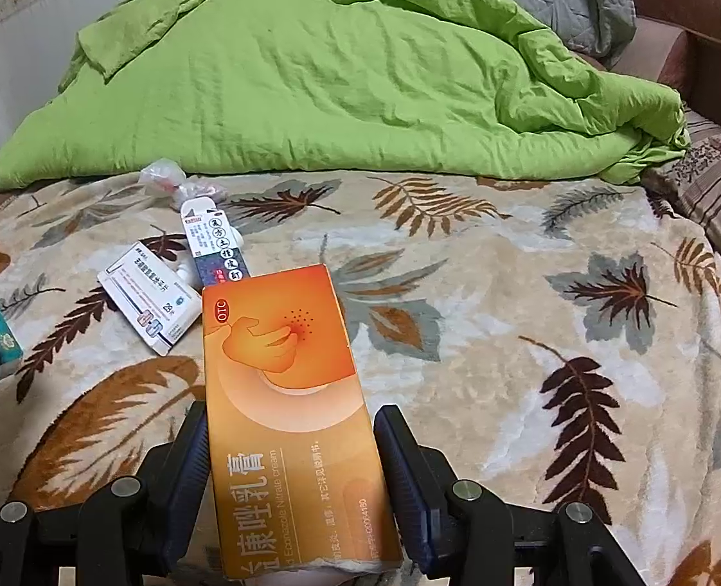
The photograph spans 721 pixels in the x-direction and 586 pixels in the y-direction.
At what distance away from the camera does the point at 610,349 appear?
10.05 inches

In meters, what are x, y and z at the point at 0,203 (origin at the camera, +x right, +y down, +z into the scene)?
(-0.638, -0.177, 0.480)

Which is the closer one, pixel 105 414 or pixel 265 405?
pixel 265 405

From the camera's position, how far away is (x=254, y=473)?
93mm

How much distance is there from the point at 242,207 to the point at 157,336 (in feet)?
0.744

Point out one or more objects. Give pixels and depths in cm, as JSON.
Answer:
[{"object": "orange medicine box", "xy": [288, 380], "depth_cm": 11.2}]

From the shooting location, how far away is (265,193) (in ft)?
1.512

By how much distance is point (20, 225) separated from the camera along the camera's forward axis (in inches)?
15.89

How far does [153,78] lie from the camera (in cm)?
49.2

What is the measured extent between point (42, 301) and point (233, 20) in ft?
1.764

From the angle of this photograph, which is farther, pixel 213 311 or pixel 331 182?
pixel 331 182

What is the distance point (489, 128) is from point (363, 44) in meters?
0.239

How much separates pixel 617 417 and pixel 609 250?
232 mm

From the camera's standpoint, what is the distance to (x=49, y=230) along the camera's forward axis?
15.26 inches

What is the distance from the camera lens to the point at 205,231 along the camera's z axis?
0.277m

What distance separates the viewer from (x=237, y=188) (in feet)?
1.565

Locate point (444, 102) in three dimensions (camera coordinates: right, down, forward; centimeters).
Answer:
(14.0, -29.4, 55.8)

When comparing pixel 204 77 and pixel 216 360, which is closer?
pixel 216 360
